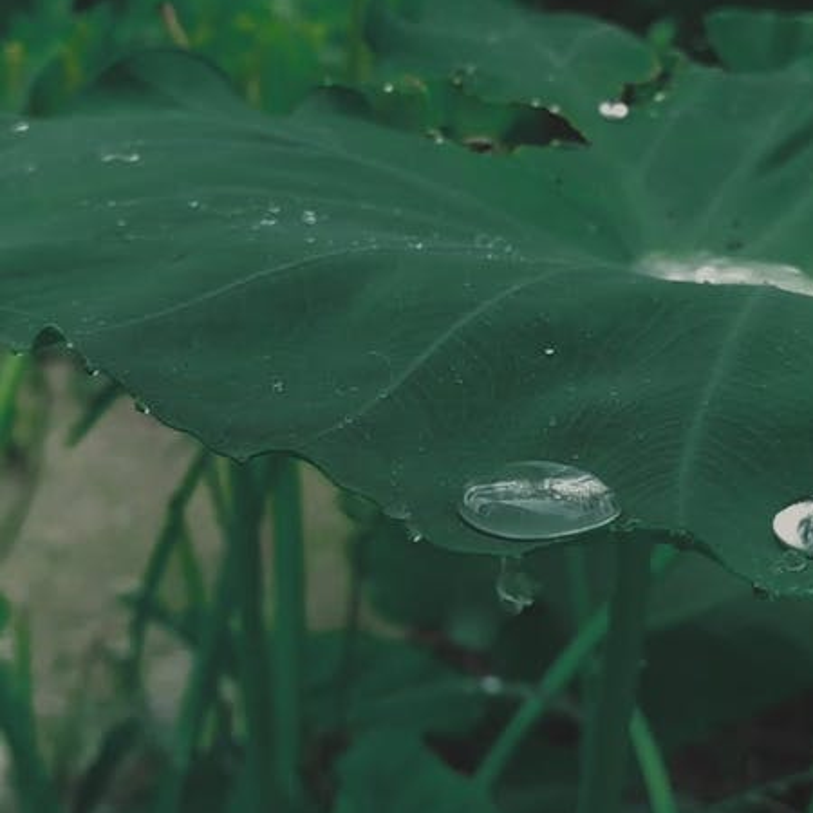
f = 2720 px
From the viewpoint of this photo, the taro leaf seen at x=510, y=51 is 80.7 cm away.
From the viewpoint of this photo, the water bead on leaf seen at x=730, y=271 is 68.6 cm away.
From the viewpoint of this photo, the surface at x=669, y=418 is 54.8 cm away.
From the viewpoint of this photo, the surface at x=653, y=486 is 52.9 cm away.
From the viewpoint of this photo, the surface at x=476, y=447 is 54.7 cm away.
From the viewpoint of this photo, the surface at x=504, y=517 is 52.8 cm away.
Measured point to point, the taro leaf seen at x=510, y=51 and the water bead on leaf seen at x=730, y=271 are 14.7 cm apart.
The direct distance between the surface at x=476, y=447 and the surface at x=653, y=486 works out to 3.9 cm.
